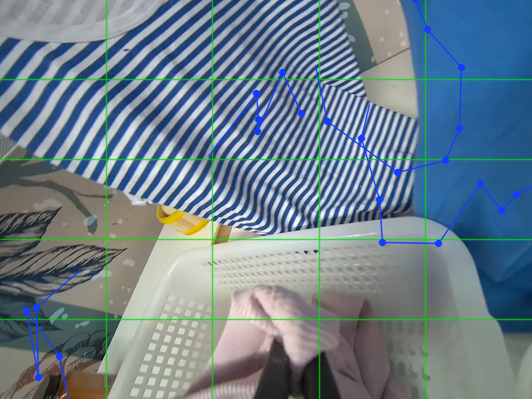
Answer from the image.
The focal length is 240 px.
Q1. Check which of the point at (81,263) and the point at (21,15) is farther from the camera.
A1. It would be the point at (81,263).

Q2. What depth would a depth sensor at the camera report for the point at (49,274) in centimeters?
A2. I'd say 58.0 cm.

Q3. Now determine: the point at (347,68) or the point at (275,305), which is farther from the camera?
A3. The point at (347,68), I'd say.

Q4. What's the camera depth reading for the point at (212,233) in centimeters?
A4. Close to 52.8 cm.

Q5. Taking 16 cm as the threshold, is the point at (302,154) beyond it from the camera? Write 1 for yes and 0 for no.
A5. 1

